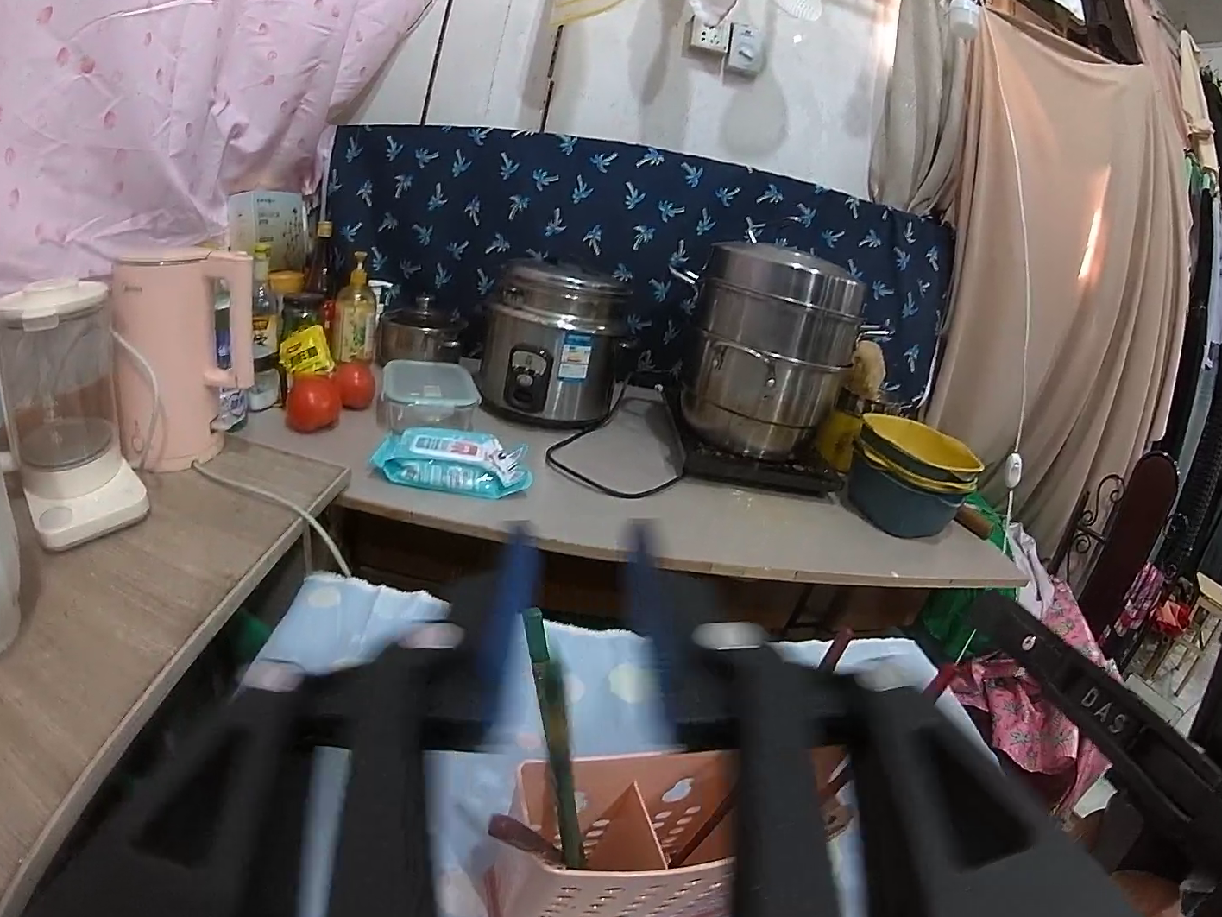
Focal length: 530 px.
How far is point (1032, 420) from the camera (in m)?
0.951
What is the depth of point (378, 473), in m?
0.641
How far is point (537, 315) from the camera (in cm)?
82.8
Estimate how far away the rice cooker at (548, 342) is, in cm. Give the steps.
Real size ≈ 24.7 cm
Endpoints: (487, 334), (629, 354)
Size in pixels = sqrt((629 - 487)^2 + (354 - 334)^2) = 143 px
Depth = focal length * real size / size in pixels = 530 * 24.7 / 143 = 91.5 cm
